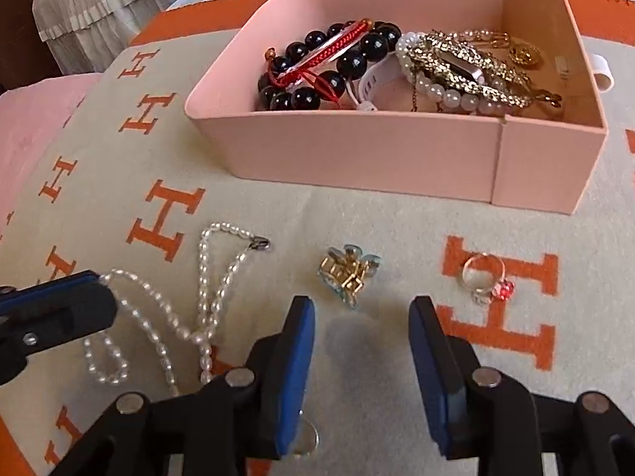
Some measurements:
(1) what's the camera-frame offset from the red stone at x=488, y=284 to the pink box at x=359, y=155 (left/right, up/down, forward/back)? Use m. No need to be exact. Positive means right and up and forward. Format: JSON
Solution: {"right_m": -0.05, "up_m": 0.05, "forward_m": 0.01}
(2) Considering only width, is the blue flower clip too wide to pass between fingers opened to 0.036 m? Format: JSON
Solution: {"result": false}
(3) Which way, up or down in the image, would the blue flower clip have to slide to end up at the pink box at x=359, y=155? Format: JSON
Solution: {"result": "up"}
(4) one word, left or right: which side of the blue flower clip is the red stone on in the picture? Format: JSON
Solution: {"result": "right"}
